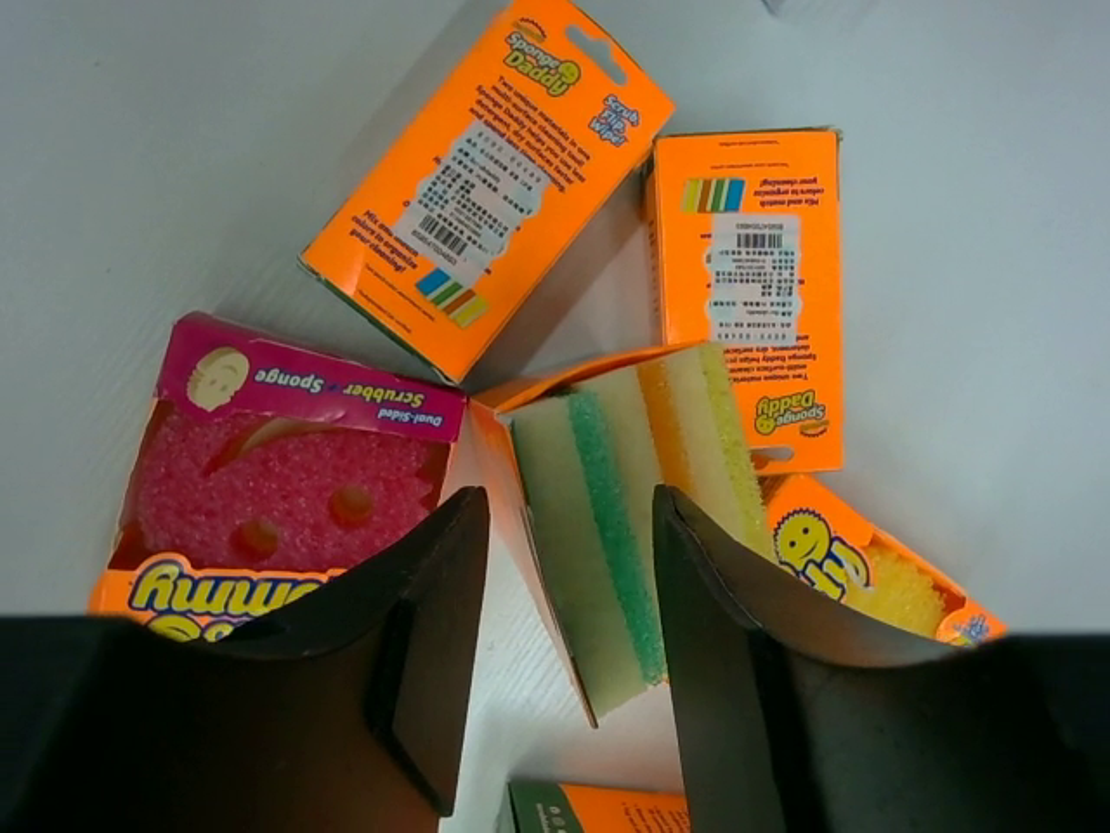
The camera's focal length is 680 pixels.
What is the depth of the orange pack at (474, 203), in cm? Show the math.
Actual span ~ 13.2 cm
Edges: (376, 323), (610, 39)
Span in pixels = sqrt((610 - 376)**2 + (323 - 39)**2) = 368 px
Depth = focal length * actual span / span in pixels = 680 * 13.2 / 368 = 24.4 cm
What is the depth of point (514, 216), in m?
0.239
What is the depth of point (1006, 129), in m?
0.334
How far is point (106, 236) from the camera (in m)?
0.258
